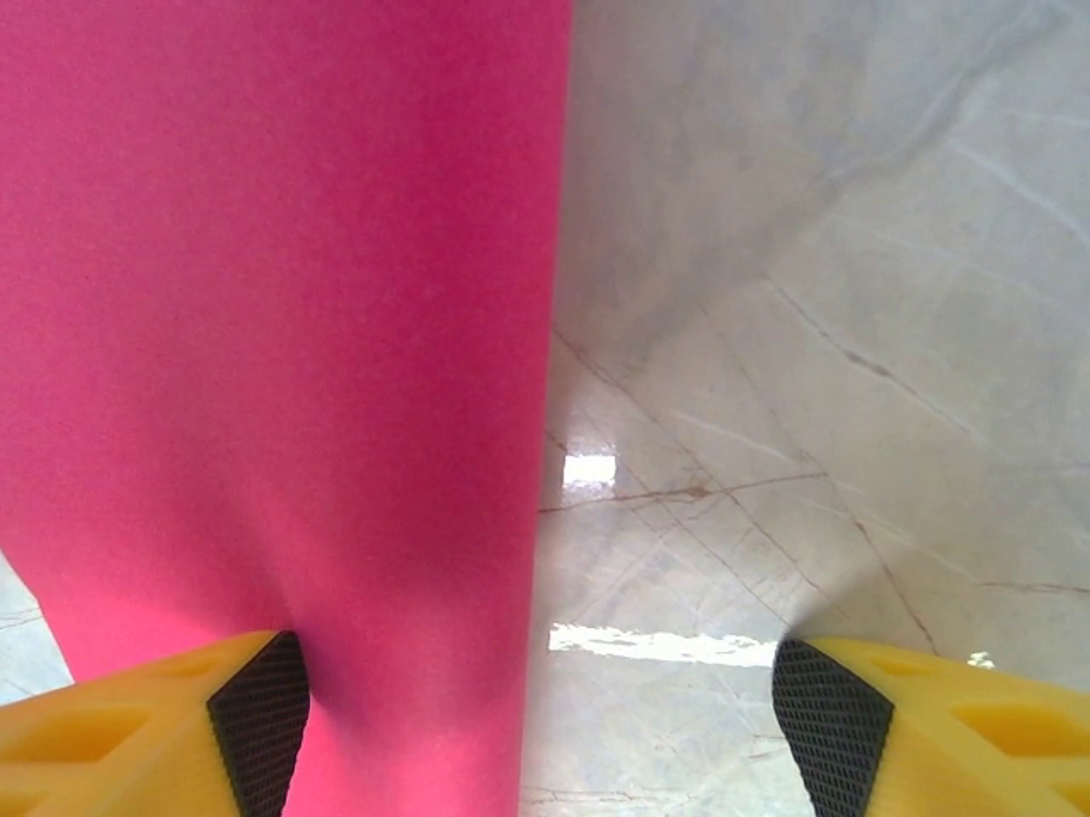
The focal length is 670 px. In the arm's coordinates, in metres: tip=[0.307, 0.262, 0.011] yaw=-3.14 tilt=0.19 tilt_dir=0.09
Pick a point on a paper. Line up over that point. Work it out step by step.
Paper: pixel (273, 307)
Spot straight below the gripper: (552, 642)
Error right in the image ≈ -0.029 m
Error up in the image ≈ 0.051 m
Image right, in the arm's axes = (cos(yaw), sin(yaw)) = (cos(-3.14), sin(-3.14)) = (-1.000, -0.002)
Image up, in the arm's axes = (-sin(yaw), cos(yaw)) = (0.002, -1.000)
Move = error right × image right + error up × image up = -0.029 × (-1.000, -0.002) + 0.051 × (0.002, -1.000) = (0.029, -0.051) m
New position = tip + move = (0.307, 0.262) + (0.029, -0.051) = (0.336, 0.211) m
Length of the move = √(0.029² + (-0.051)²) = 0.059 m
Lined up before moving (within 0.02 m)? 0.059 ≥ 0.02, so no
